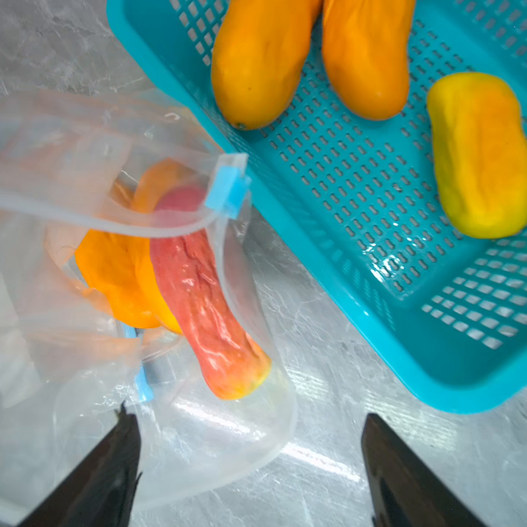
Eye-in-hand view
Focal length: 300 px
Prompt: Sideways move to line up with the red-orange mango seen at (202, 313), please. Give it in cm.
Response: 2.8 left

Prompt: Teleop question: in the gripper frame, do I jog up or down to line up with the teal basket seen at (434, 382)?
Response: down

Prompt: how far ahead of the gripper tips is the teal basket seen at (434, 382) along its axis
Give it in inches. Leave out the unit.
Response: 2.1

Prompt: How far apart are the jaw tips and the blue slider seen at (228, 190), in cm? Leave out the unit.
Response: 7.2

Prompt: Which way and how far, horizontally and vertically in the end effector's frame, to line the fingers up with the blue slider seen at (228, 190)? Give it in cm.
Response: 0.8 left, 6.4 up

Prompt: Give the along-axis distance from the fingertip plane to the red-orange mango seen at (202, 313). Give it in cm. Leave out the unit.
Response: 7.2

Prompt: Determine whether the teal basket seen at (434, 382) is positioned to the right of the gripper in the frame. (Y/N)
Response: Y

